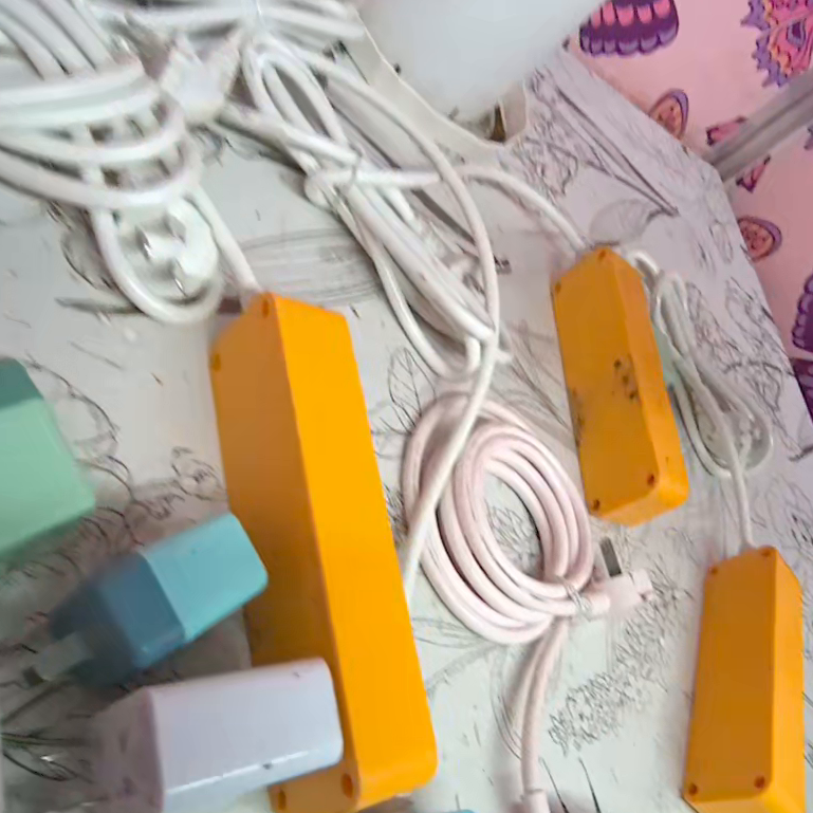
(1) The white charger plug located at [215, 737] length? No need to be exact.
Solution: 6 cm
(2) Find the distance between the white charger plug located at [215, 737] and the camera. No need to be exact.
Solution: 17 cm
